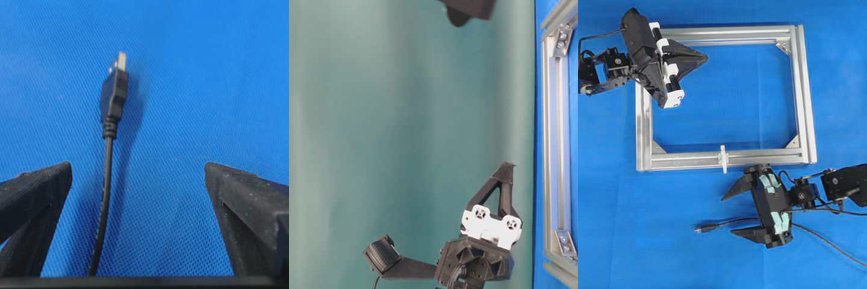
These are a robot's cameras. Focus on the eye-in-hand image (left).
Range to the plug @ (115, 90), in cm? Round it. 17
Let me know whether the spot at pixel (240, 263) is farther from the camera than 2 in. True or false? True
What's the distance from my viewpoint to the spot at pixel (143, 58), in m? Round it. 0.21
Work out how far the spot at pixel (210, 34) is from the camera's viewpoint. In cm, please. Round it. 22
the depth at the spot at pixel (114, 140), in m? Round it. 0.19
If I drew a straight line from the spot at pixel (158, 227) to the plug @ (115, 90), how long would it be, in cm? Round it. 6
